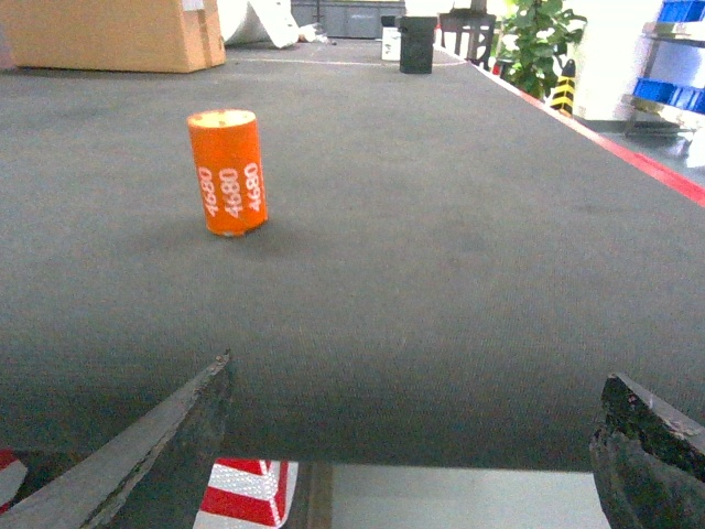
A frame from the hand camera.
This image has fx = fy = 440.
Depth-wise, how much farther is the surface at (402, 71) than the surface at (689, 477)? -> The gap is 1.129 metres.
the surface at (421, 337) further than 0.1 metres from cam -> Yes.
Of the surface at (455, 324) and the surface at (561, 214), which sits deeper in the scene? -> It's the surface at (561, 214).
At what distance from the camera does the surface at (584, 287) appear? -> About 0.278 metres.
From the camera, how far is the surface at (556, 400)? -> Approximately 0.230 metres.
